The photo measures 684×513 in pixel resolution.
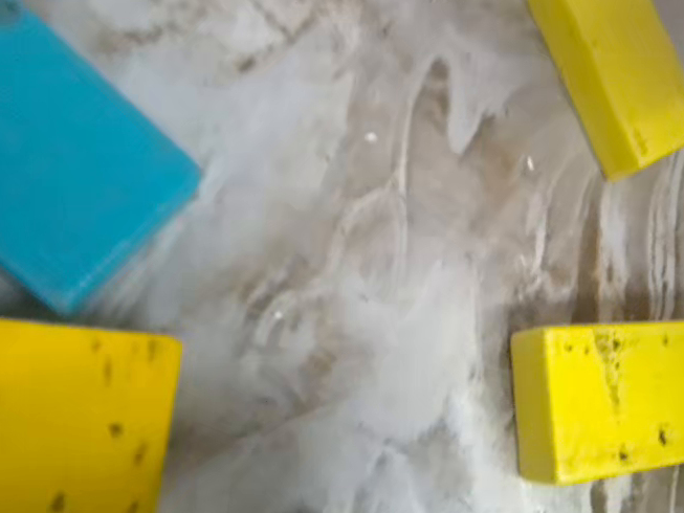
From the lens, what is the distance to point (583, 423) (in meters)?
0.141

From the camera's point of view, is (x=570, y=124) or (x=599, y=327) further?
(x=570, y=124)

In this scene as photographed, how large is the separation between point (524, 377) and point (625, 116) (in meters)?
0.066

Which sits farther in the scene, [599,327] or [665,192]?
[665,192]

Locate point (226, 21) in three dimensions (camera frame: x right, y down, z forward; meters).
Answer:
(-0.022, -0.045, 0.151)

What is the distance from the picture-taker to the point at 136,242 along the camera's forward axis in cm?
12.4

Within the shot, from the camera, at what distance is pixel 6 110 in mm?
122

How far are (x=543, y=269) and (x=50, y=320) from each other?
0.323 feet

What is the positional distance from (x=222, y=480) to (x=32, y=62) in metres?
0.071

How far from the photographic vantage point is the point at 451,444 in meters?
0.150

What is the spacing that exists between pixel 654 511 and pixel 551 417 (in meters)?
0.048

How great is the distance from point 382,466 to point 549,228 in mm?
64

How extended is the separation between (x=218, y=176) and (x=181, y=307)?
0.079 ft

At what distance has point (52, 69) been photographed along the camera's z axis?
12.5 centimetres

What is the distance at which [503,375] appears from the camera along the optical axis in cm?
15.6

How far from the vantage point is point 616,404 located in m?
0.144

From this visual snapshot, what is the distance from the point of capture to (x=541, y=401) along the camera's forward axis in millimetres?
143

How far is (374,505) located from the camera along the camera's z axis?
0.143m

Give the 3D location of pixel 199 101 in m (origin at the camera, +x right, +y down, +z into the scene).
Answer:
(-0.026, -0.028, 0.146)

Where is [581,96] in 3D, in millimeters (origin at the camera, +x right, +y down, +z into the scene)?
(61, -38, 169)
